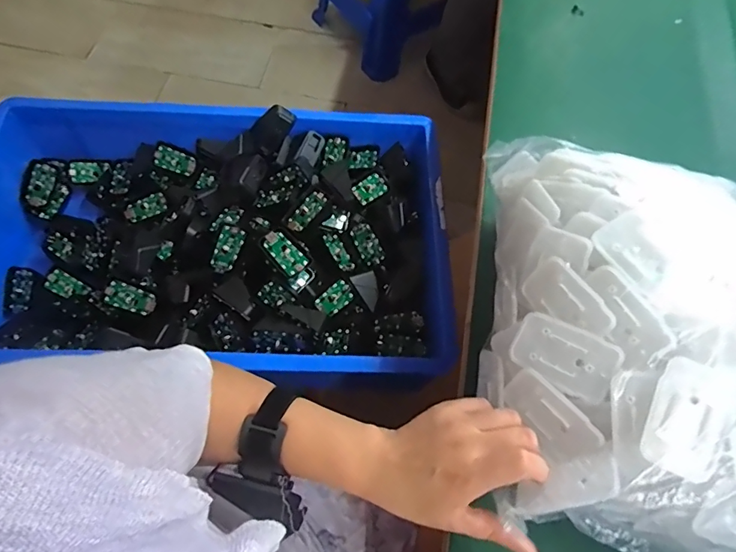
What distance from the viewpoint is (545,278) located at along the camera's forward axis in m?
0.373

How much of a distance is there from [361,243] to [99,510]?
512 millimetres

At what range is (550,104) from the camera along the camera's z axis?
2.082ft

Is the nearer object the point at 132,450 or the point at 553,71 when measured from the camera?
the point at 132,450

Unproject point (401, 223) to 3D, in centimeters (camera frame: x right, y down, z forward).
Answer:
(4.5, -7.3, 66.1)

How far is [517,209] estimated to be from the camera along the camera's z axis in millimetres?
412

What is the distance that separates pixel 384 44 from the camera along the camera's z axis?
1360mm

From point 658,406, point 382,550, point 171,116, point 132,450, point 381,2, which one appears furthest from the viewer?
point 381,2

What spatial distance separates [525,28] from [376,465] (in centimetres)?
57.6

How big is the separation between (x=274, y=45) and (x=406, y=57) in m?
0.412

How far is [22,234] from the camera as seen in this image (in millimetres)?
658

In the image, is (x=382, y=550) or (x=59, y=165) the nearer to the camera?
(x=382, y=550)

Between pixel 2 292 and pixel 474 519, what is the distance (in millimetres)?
668

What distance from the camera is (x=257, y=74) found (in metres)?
1.448

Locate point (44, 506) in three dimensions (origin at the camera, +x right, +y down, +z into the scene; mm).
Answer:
(-117, 83, 161)

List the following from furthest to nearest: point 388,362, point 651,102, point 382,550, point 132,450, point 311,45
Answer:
1. point 311,45
2. point 651,102
3. point 388,362
4. point 382,550
5. point 132,450

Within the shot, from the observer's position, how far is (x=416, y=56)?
4.816 ft

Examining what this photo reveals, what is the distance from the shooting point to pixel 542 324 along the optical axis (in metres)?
0.358

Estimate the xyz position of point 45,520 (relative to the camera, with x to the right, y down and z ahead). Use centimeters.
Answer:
(-11.6, 8.7, 16.0)

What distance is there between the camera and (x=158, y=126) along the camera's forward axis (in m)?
0.696

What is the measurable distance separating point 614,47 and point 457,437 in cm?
56.1

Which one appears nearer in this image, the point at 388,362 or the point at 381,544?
the point at 381,544

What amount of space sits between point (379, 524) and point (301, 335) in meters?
0.217
